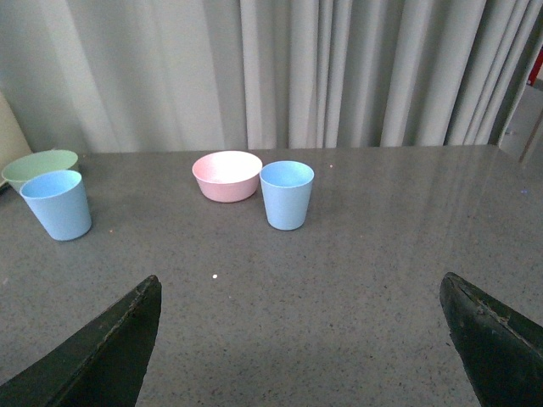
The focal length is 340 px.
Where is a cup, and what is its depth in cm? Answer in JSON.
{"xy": [289, 207], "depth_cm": 47.0}
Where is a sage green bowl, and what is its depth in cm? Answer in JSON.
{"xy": [19, 171], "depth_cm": 61.8}
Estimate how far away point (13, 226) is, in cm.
51.7
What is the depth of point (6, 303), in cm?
38.9
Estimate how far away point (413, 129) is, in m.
0.742
